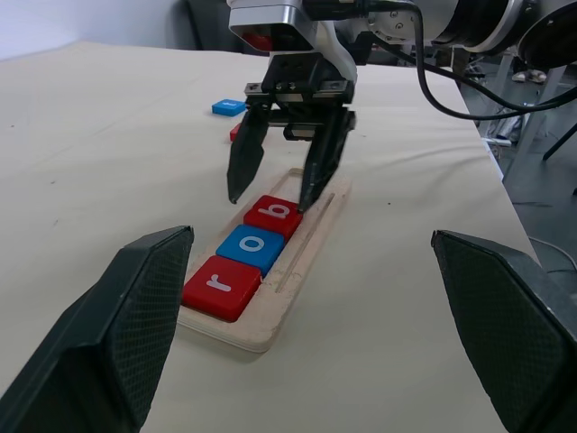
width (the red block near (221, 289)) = 0.029 m
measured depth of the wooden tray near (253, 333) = 0.146 m
